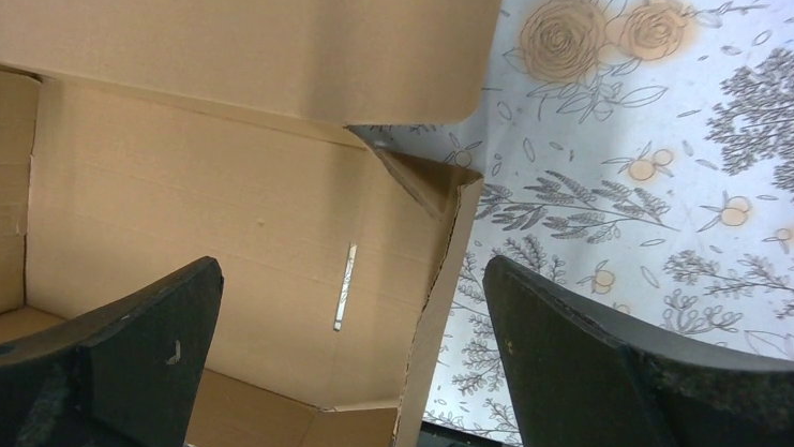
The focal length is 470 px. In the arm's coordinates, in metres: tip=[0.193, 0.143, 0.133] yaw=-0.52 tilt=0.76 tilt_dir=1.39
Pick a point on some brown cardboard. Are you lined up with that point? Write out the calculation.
Brown cardboard: at (111, 180)
Spot straight below the gripper: (420, 204)
Offset right in the image ~ -0.221 m
Offset up in the image ~ 0.008 m
Image right, in the arm's axes = (cos(yaw), sin(yaw)) = (cos(-0.52), sin(-0.52)) = (0.868, -0.497)
Image up, in the arm's axes = (-sin(yaw), cos(yaw)) = (0.497, 0.868)
Move = offset right * image right + offset up * image up = -0.221 * (0.868, -0.497) + 0.008 * (0.497, 0.868) = (-0.188, 0.117) m
New position = tip + move = (0.193, 0.143) + (-0.188, 0.117) = (0.005, 0.260) m
Length of the move = sqrt((-0.188)**2 + 0.117**2) = 0.221 m
Lined up (within 0.02 m)? 0.221 >= 0.02, so no
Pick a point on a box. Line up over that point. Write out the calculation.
Box: at (155, 87)
Spot straight below the gripper: (420, 204)
Offset right in the image ~ -0.125 m
Offset up in the image ~ 0.065 m
Image right, in the arm's axes = (cos(yaw), sin(yaw)) = (cos(-0.52), sin(-0.52)) = (0.868, -0.497)
Image up, in the arm's axes = (-sin(yaw), cos(yaw)) = (0.497, 0.868)
Move = offset right * image right + offset up * image up = -0.125 * (0.868, -0.497) + 0.065 * (0.497, 0.868) = (-0.076, 0.119) m
New position = tip + move = (0.193, 0.143) + (-0.076, 0.119) = (0.117, 0.262) m
Length of the move = sqrt((-0.076)**2 + 0.119**2) = 0.141 m
Lined up to begin with (within 0.02 m)? 0.141 >= 0.02, so no
